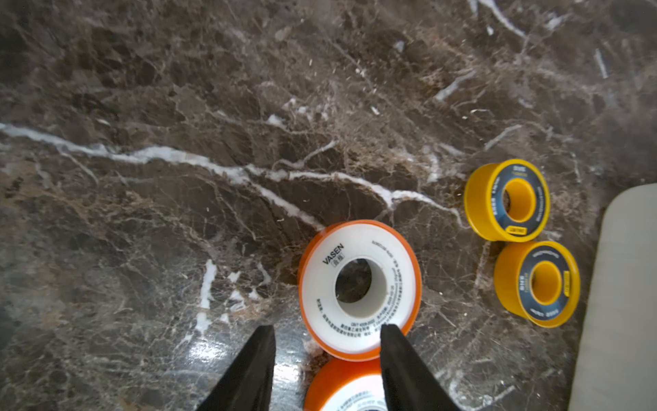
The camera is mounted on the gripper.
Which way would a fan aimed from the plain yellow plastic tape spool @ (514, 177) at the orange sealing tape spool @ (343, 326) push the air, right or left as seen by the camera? Left
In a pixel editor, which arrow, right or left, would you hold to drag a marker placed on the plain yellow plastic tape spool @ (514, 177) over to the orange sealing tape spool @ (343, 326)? Left
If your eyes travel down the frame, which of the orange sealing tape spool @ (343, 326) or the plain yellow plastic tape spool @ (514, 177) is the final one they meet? The orange sealing tape spool
